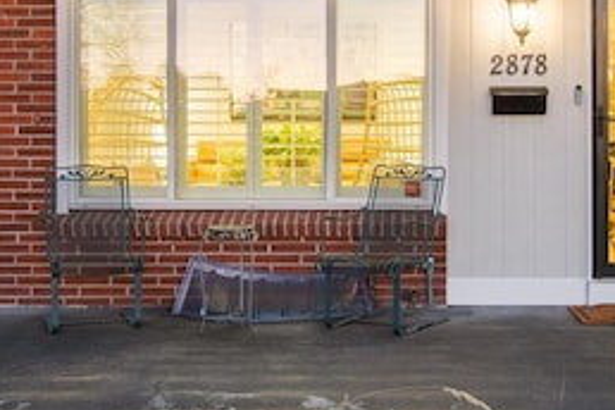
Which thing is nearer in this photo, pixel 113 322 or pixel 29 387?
pixel 29 387

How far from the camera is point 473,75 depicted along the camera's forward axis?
23.9 feet

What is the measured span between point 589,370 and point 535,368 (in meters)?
0.28

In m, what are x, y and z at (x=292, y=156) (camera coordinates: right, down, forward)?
(-0.10, -0.33, 7.42)

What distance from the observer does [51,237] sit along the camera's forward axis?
23.6ft

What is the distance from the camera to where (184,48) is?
741 centimetres

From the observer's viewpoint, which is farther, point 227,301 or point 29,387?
point 227,301

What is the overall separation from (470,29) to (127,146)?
2.46 meters

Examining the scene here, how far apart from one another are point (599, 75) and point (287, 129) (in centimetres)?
215

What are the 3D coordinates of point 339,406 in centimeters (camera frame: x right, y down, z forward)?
(15, 89, 489)

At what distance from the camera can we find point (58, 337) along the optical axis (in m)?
6.63

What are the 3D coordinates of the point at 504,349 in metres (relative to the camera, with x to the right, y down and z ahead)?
(1.10, 0.80, 6.09)

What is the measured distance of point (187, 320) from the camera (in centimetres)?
711

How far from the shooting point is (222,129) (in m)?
7.46

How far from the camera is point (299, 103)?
7.40m

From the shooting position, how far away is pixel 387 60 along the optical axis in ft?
24.1

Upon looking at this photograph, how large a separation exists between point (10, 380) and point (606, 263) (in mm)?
3962

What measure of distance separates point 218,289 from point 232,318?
246mm

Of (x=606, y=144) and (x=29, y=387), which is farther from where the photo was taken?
(x=606, y=144)

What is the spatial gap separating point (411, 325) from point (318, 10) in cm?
220

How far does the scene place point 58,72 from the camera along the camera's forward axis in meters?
7.40
